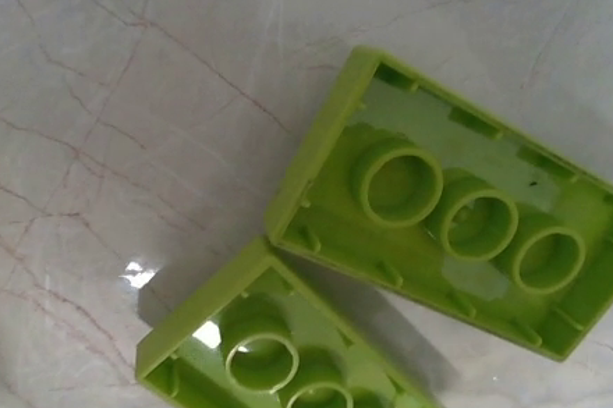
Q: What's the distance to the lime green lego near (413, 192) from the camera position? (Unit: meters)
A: 0.089m
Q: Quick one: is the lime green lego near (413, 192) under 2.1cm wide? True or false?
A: false
